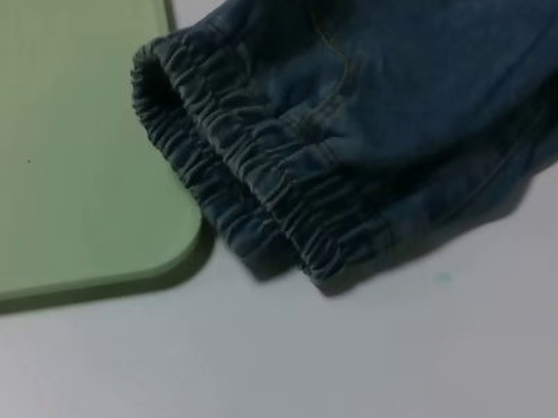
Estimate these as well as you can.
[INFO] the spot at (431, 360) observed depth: 302 mm
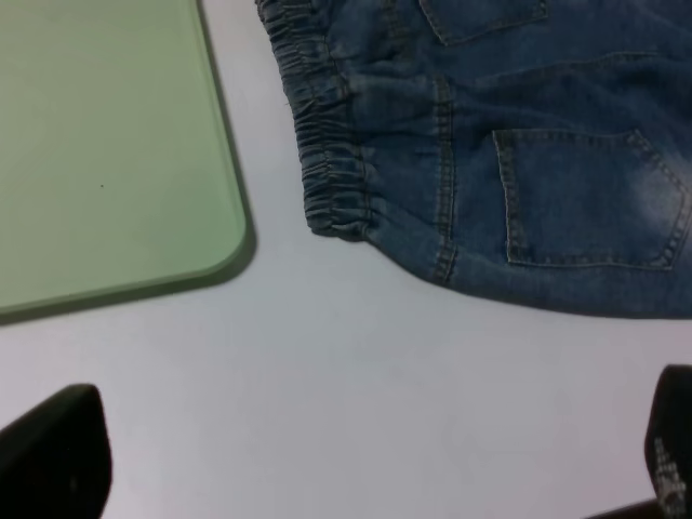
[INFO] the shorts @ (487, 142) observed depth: 464 mm
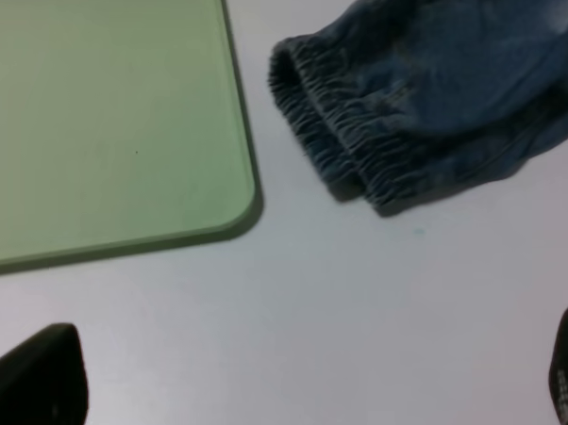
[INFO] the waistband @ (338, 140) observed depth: 300 mm
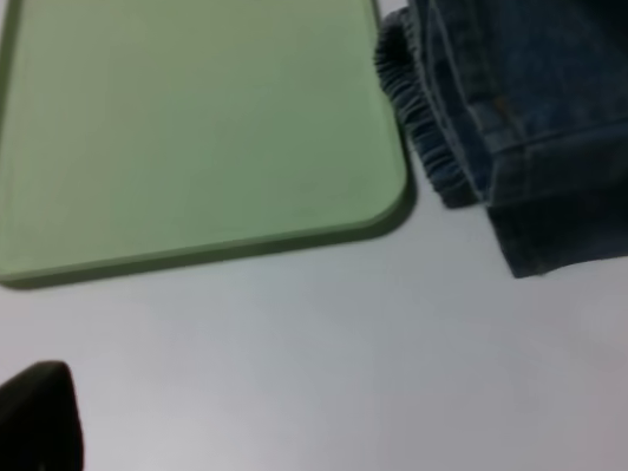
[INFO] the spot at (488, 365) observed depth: 299 mm
